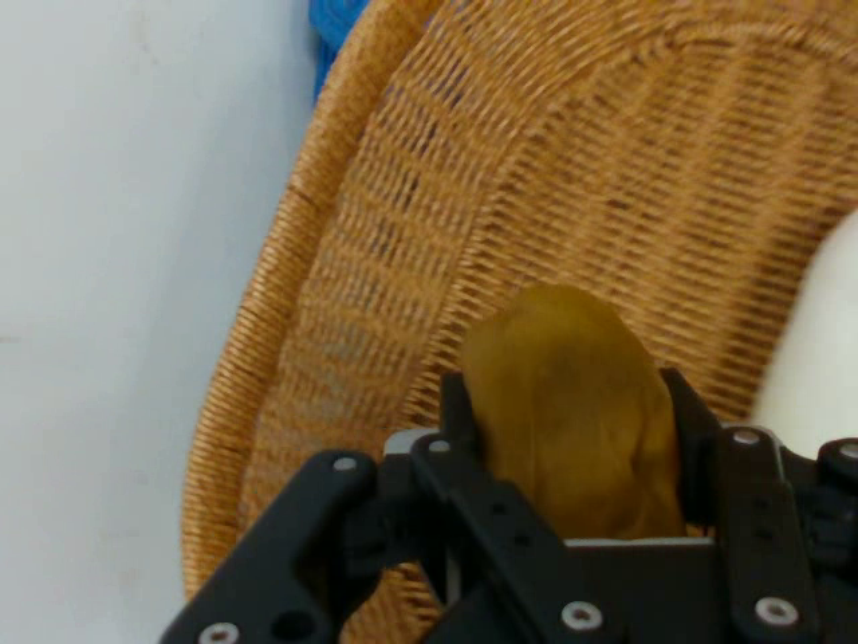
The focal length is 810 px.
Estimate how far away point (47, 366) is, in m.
0.39
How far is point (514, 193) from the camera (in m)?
0.33
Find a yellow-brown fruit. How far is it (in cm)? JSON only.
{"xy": [570, 396], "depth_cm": 16.1}
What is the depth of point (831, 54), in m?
0.29
